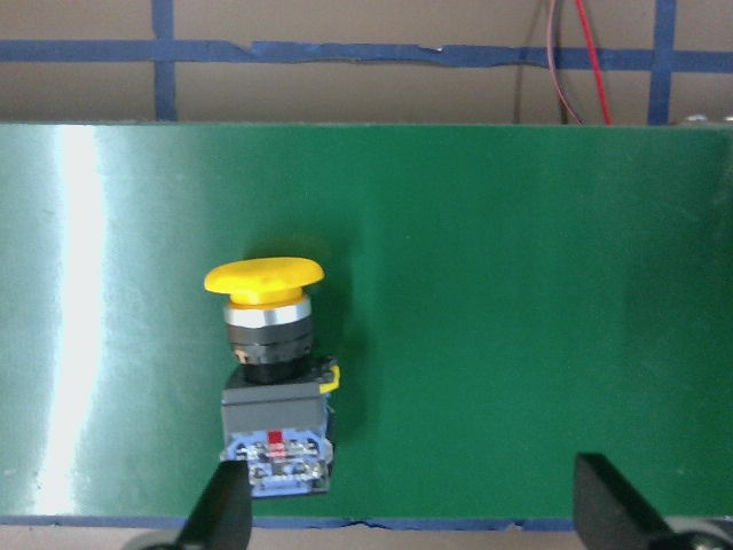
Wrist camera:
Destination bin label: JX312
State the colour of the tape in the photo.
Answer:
The tape is blue.
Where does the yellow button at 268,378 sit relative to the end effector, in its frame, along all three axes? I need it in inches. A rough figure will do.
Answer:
Left 2 inches, then up 1 inch, then forward 1 inch.
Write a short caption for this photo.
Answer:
Push-button switch lying on a flat surface
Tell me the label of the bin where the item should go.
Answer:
The item should go in the bin labelled JX312.
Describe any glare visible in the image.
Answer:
Bright vertical streak on the left
